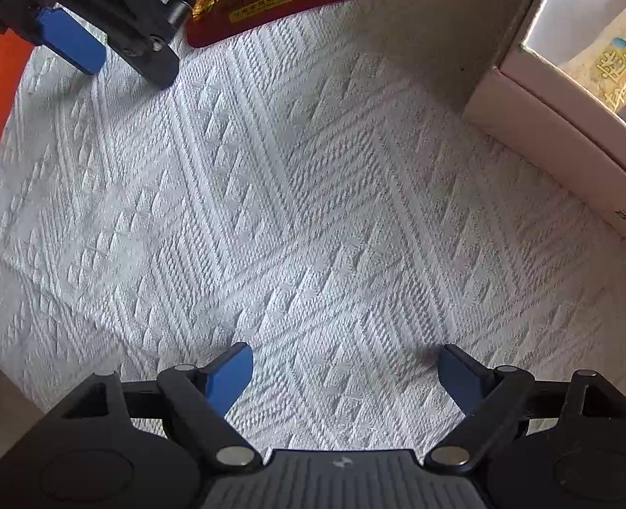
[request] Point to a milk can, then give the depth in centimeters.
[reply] not in frame
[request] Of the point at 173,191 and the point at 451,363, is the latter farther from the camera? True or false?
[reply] false
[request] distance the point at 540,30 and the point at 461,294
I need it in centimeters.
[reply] roughly 13.8 cm
